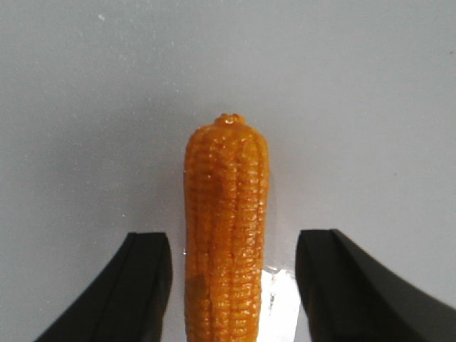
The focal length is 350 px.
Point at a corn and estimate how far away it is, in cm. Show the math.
Position in the image: (226, 163)
Opposite edges: (187, 227), (263, 227)
Apparent size = 263 - 187 = 76 px
Real size ≈ 3.8 cm
Depth = focal length · real size / apparent size = 350 · 3.8 / 76 = 17.5 cm
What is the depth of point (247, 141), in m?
0.171
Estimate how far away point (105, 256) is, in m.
0.206
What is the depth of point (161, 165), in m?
0.210
